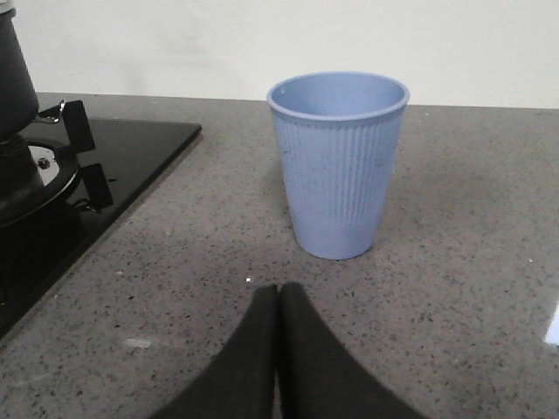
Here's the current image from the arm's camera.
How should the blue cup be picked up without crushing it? Grip its sides gently and keep it upright
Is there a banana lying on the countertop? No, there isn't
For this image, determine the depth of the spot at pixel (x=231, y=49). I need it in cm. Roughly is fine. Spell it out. Fifty-three centimetres
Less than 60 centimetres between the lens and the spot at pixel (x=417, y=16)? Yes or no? Yes
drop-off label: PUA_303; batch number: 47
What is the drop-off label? PUA_303
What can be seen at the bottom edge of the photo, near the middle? A dark, blurry pointed shape
